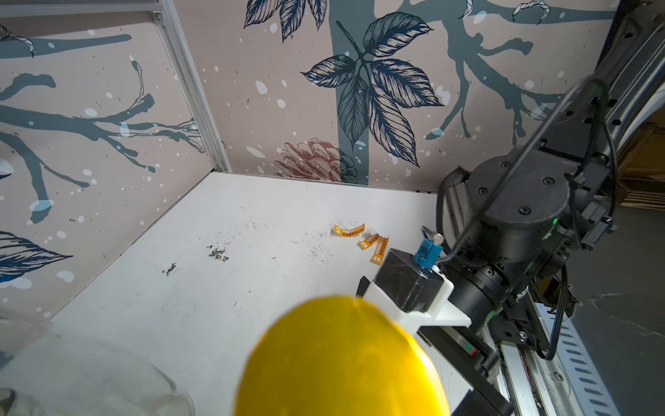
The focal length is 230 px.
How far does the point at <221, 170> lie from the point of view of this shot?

0.825 m or so.

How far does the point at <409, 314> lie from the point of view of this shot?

0.141 m or so.

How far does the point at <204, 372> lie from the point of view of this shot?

0.338 m or so.

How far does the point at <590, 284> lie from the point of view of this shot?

0.398 m or so.

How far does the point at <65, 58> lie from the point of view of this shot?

0.426 m or so.

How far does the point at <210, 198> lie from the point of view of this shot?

0.655 m or so.

